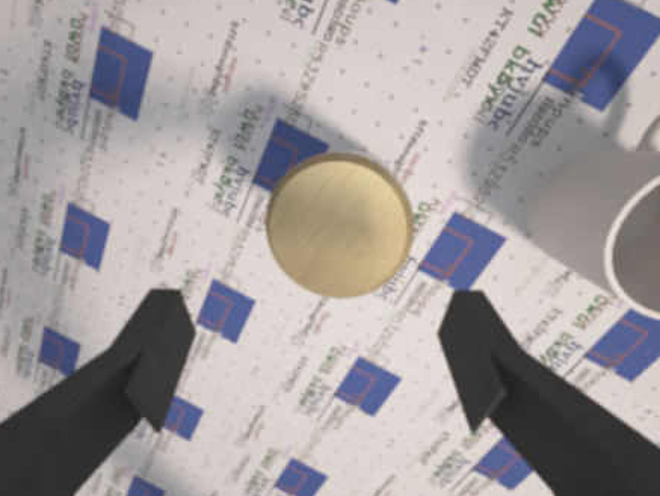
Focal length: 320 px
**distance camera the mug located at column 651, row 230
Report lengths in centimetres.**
22.8 cm

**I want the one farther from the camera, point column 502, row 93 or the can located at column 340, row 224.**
point column 502, row 93

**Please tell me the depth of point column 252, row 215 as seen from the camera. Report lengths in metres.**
0.273 m

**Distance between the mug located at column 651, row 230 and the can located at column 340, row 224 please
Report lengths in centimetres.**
23.2 cm

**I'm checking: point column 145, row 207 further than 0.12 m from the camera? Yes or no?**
yes

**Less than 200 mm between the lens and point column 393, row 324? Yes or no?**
no

